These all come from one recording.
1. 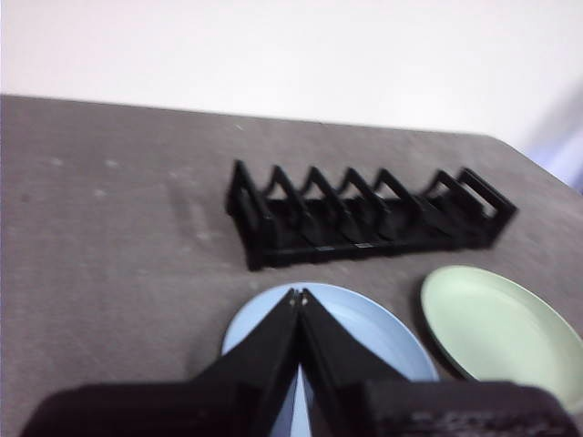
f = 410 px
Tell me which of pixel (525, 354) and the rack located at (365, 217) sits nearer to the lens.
Should be pixel (525, 354).
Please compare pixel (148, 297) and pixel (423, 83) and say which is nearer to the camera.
Pixel (148, 297) is closer to the camera.
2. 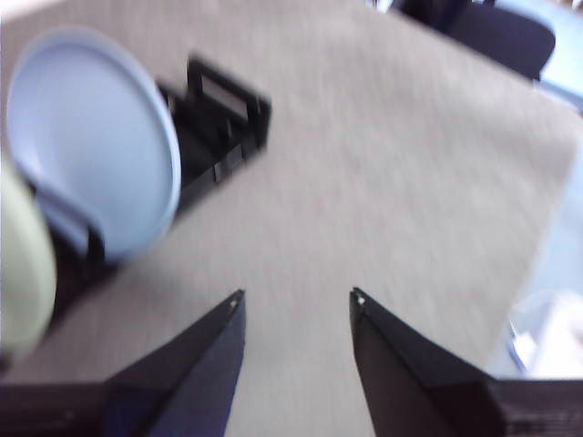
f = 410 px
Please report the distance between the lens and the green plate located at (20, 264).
Maybe 306 millimeters.
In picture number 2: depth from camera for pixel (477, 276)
Pixel (477, 276) sits about 474 millimeters away.
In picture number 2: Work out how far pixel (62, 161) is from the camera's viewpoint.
That's 387 millimeters.
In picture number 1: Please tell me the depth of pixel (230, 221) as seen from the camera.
Depth: 525 millimeters.
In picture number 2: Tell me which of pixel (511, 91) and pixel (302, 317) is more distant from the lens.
Pixel (511, 91) is more distant.
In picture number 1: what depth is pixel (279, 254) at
Looks like 471 millimeters.
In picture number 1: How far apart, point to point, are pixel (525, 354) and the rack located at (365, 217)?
I get 252 millimeters.
